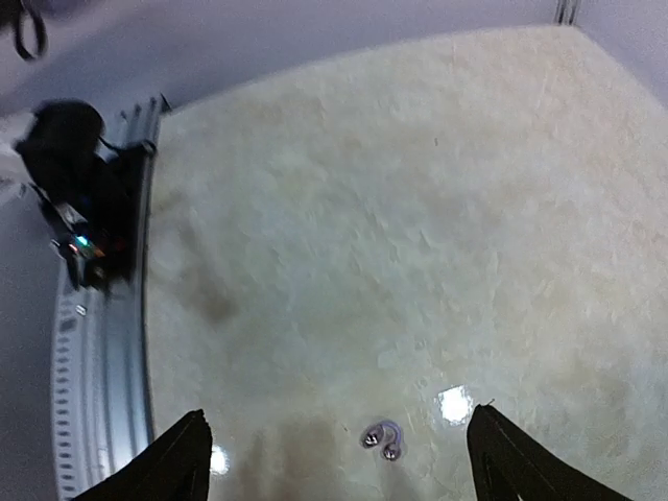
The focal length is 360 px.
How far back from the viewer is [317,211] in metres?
0.32

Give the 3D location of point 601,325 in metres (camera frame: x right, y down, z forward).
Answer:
(0.215, 0.061, 0.228)

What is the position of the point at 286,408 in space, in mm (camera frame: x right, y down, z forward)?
(-36, 117, 242)

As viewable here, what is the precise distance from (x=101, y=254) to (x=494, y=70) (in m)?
0.51

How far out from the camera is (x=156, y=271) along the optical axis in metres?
0.32

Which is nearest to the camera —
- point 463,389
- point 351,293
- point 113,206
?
point 463,389

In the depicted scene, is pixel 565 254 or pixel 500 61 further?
pixel 500 61

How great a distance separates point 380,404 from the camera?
9.23 inches

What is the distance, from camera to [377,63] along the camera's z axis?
42.5 cm

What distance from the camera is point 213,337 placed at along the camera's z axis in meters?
0.28

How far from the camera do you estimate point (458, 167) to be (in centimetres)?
32.3

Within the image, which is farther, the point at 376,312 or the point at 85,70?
the point at 85,70

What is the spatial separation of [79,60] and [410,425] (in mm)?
607

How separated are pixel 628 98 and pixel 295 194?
0.47 metres

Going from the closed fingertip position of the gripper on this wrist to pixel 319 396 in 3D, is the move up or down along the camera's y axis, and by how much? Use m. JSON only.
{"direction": "down", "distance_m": 0.054}

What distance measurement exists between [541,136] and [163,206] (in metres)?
0.42

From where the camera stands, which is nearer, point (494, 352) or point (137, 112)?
point (494, 352)

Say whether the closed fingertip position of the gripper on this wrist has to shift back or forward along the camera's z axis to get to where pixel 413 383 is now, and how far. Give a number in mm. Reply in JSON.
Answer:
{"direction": "forward", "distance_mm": 145}

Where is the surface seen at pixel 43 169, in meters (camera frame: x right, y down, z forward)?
(-0.263, -0.072, 0.240)

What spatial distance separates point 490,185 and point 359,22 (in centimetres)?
33.3

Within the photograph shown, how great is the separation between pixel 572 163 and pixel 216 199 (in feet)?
1.22

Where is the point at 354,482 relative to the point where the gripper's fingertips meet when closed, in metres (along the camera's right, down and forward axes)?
(0.012, 0.108, 0.116)

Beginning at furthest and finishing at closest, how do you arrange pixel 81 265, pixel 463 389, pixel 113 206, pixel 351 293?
pixel 113 206, pixel 81 265, pixel 351 293, pixel 463 389

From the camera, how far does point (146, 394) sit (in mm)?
260

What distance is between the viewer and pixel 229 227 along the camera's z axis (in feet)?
1.08

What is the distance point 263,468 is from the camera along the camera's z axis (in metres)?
0.22

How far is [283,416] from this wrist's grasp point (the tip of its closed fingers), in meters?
0.17
